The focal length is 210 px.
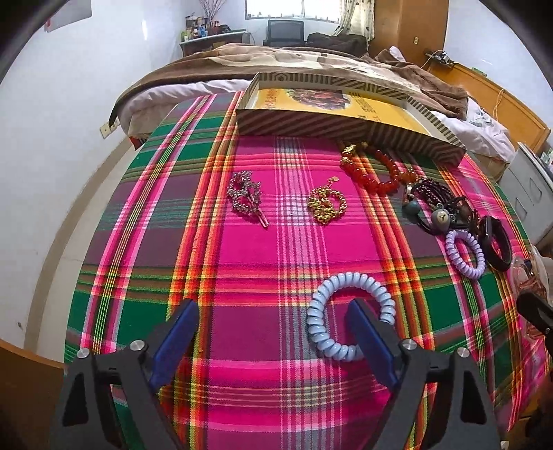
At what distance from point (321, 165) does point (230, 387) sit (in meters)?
0.20

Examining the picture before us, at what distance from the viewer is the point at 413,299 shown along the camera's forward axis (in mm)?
118

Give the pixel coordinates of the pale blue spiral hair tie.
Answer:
(349, 317)

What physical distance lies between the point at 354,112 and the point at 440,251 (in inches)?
9.80

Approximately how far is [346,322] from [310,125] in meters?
0.20

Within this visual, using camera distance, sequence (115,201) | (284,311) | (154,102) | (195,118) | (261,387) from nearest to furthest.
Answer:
(261,387)
(284,311)
(115,201)
(195,118)
(154,102)

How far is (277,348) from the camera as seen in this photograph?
105 mm

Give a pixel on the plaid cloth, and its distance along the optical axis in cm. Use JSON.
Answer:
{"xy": [277, 249], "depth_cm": 14.1}

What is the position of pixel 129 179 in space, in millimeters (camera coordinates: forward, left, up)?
(189, 161, 70)

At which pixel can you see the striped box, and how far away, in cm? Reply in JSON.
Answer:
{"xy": [346, 128], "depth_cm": 20.5}

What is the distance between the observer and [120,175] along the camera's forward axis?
102.7 centimetres

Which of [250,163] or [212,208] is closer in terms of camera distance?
[212,208]

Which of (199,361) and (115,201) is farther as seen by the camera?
(115,201)

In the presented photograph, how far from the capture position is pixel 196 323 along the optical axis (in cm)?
10.7

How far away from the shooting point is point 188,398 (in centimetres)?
8.6

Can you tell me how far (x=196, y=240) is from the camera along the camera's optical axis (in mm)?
144

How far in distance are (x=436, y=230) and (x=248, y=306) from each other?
169 mm

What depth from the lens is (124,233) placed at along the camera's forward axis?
14.8 centimetres

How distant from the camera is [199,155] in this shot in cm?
20.6

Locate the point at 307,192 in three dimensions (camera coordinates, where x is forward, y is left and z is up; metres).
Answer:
(0.172, -0.028, 0.041)
